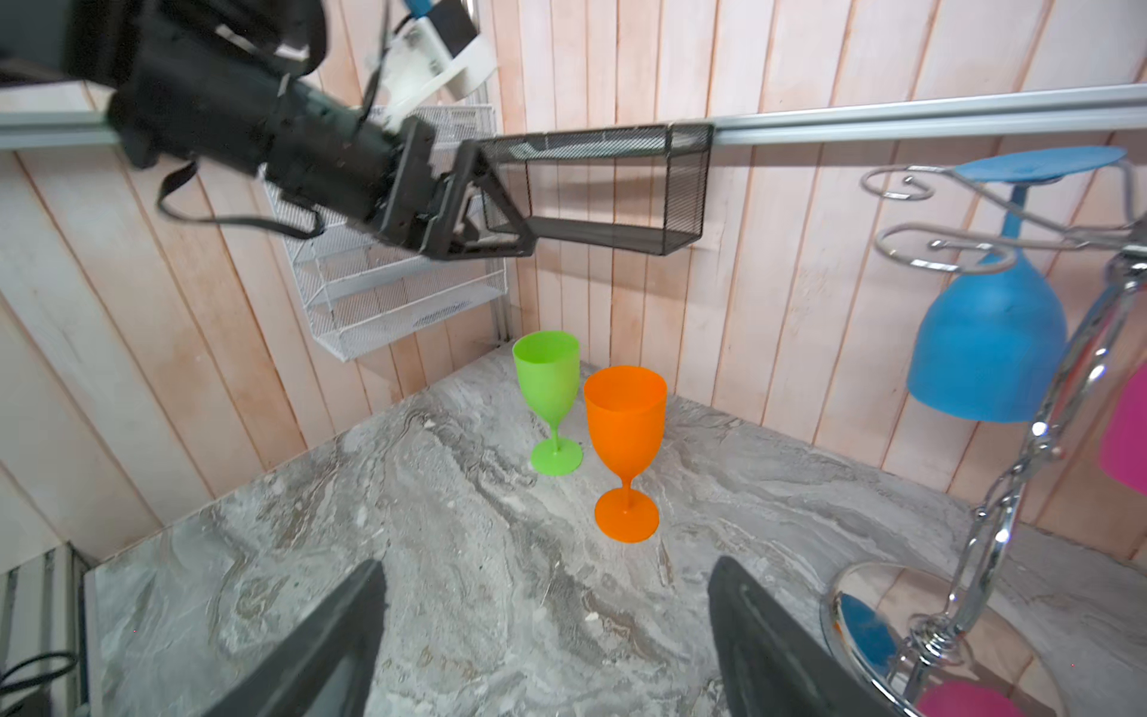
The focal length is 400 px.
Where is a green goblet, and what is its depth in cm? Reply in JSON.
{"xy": [555, 364], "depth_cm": 46.0}
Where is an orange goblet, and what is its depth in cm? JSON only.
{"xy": [627, 392], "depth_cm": 44.5}
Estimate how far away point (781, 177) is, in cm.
50.4
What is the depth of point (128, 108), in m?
0.177
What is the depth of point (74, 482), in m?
0.498
